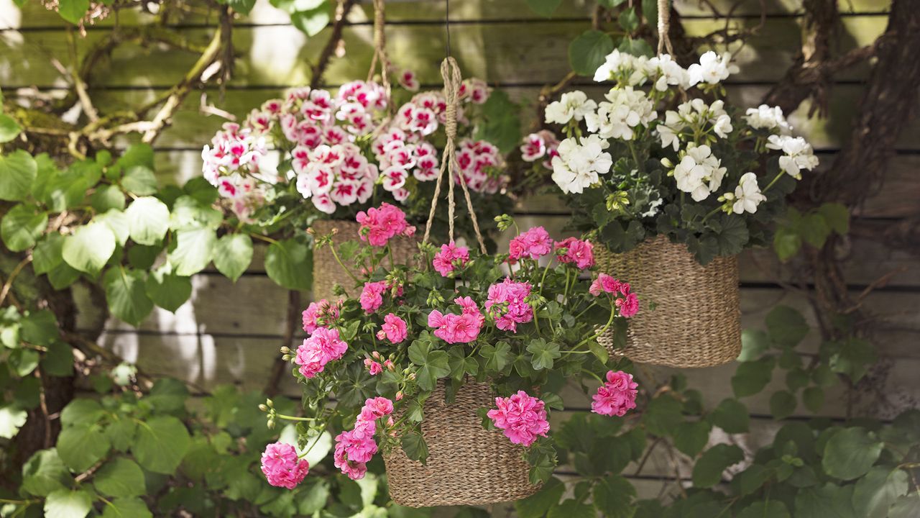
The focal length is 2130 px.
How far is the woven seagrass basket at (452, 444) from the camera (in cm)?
270.0
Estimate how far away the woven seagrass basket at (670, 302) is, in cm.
279.7
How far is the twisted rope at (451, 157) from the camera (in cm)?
274.9
